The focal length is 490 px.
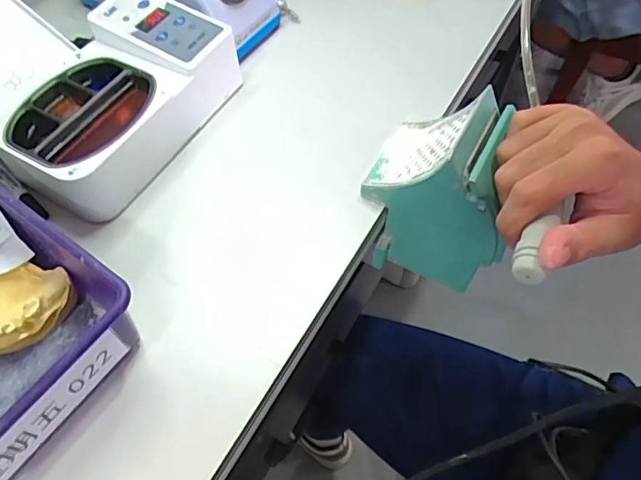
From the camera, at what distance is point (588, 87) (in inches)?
63.81

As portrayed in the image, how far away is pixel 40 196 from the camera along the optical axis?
38.7 centimetres

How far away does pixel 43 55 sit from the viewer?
421 mm

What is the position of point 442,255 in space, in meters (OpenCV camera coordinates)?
(0.094, 0.012, 0.381)

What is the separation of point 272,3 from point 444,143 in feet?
0.864

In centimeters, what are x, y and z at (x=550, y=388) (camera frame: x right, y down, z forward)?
(26.3, 17.1, 57.1)

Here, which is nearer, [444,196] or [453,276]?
[444,196]

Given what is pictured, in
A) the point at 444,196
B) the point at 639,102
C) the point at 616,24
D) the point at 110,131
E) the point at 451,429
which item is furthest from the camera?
the point at 639,102

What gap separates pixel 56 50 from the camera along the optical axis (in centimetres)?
42.5

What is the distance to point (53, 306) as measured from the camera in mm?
310

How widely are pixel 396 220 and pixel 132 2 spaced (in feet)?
0.952

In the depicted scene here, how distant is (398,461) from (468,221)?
0.395m

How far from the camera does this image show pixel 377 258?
0.416 m

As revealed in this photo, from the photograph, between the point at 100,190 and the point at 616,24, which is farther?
the point at 616,24

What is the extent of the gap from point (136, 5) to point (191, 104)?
103mm

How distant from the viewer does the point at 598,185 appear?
269mm

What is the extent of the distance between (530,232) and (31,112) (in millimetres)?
361

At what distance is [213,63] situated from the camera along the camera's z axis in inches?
15.63

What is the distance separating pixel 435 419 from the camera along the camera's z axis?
566mm

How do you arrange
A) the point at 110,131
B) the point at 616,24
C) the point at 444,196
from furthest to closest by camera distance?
the point at 616,24, the point at 110,131, the point at 444,196

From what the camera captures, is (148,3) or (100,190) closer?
(100,190)

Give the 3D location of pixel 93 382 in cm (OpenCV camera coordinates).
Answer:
(-13.3, 8.4, 28.1)

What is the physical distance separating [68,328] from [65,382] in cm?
6.7
